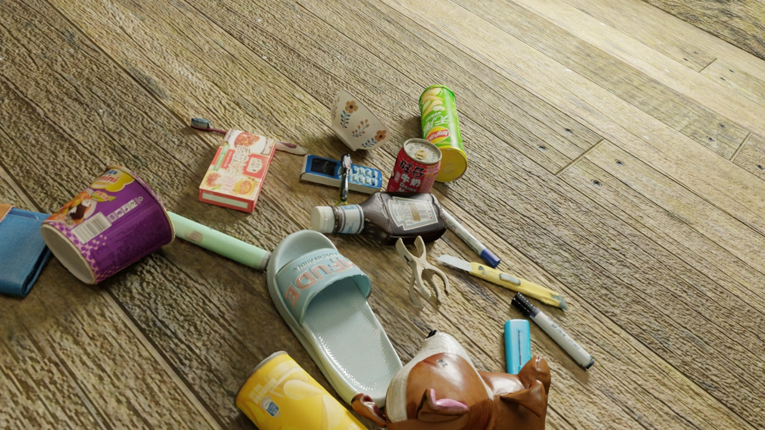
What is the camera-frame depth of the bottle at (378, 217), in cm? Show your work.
Opposite edges: (310, 217), (444, 217)
Physical size across the line of sight ~ 18.6 cm
Size in the image = 444 - 310 = 134 px
Focal length ~ 550 px
Depth = focal length * physical size / size in the image = 550 * 18.6 / 134 = 76.3 cm
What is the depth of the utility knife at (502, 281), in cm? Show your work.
Opposite edges: (439, 256), (566, 304)
Physical size across the line of sight ~ 19.3 cm
Size in the image = sqrt((566 - 439)**2 + (304 - 256)**2) = 136 px
Depth = focal length * physical size / size in the image = 550 * 19.3 / 136 = 78.1 cm
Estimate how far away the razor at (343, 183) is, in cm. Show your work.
Opposite edges: (347, 153), (341, 205)
Physical size across the line of sight ~ 7.6 cm
Size in the image = sqrt((347 - 341)**2 + (205 - 153)**2) = 52 px
Depth = focal length * physical size / size in the image = 550 * 7.6 / 52 = 80.4 cm
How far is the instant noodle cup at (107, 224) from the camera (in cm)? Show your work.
Opposite edges: (65, 267), (153, 191)
Physical size across the line of sight ~ 12.9 cm
Size in the image = sqrt((153 - 65)**2 + (267 - 191)**2) = 116 px
Depth = focal length * physical size / size in the image = 550 * 12.9 / 116 = 61.2 cm
